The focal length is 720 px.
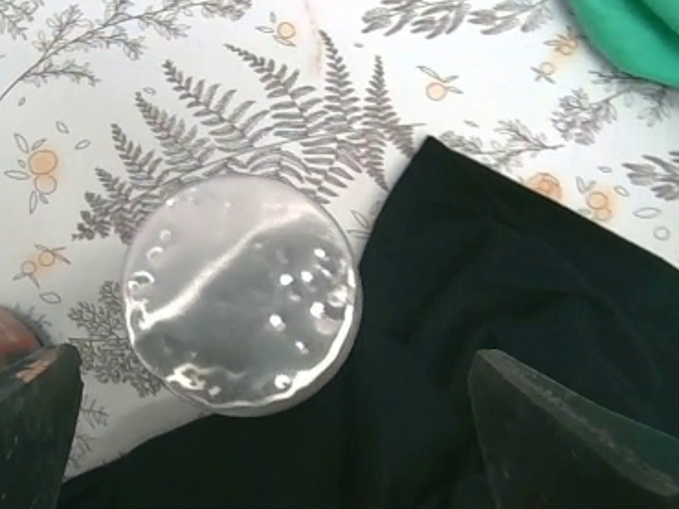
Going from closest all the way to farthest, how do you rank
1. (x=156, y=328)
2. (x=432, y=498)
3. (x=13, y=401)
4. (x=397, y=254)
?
(x=13, y=401)
(x=156, y=328)
(x=432, y=498)
(x=397, y=254)

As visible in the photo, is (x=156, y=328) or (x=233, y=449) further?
(x=233, y=449)

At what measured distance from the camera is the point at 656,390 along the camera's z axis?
28.0cm

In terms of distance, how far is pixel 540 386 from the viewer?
122 mm

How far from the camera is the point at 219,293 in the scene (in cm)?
17.1

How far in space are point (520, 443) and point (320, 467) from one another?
15.4 centimetres

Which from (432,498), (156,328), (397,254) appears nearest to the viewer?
(156,328)

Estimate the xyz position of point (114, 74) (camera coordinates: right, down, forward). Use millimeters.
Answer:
(-102, -81, 321)

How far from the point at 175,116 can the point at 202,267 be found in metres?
0.169

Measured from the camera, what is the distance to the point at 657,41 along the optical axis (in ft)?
1.069

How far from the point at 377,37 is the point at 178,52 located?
0.296ft

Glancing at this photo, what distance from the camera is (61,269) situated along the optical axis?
0.310m

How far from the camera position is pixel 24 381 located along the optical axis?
4.61 inches

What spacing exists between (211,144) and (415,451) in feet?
0.522

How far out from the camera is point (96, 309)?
31.0 centimetres

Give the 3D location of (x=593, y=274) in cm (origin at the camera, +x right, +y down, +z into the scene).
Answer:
(11.0, 0.9, 32.2)

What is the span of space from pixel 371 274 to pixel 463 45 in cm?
11.6

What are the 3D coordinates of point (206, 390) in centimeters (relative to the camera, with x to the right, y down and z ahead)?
(-3.2, 3.3, 17.0)

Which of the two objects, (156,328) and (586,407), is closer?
(586,407)

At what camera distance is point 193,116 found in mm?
322

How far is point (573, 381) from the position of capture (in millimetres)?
264

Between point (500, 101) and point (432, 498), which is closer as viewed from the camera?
point (432, 498)

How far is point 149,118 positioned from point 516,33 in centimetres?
17.1
